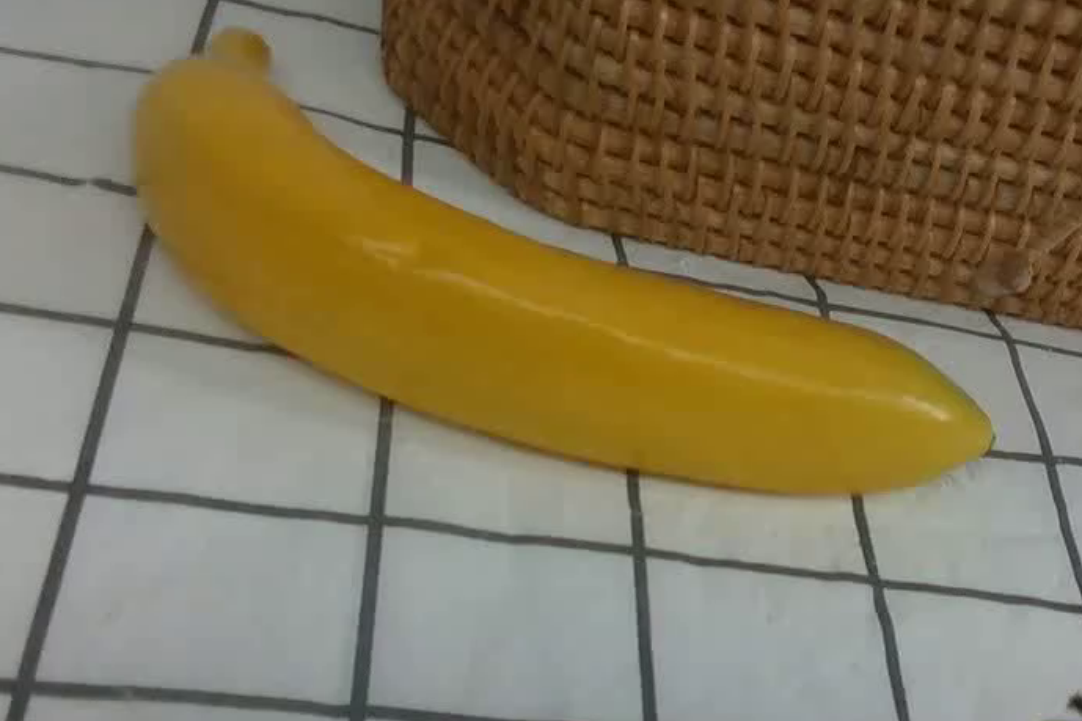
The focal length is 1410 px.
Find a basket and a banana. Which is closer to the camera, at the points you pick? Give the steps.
Basket: at (1076, 106), depth ~ 30.4 cm
Banana: at (608, 365), depth ~ 25.1 cm
Compare the depths: 25.1 < 30.4
Answer: banana
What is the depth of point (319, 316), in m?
0.25
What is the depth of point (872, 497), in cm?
28.7
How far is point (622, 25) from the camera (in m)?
0.28
